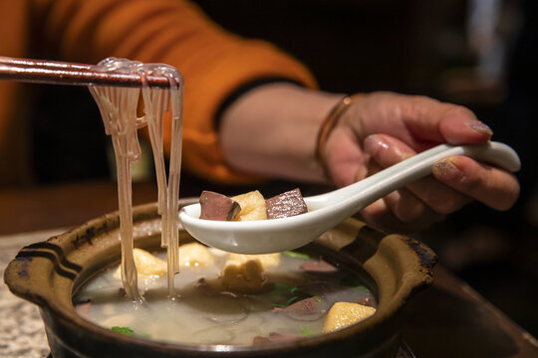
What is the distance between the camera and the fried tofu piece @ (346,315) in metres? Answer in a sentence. It's roughly 0.330m from the lens.
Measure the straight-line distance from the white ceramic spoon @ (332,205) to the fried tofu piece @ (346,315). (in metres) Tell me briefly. roughly 0.066m
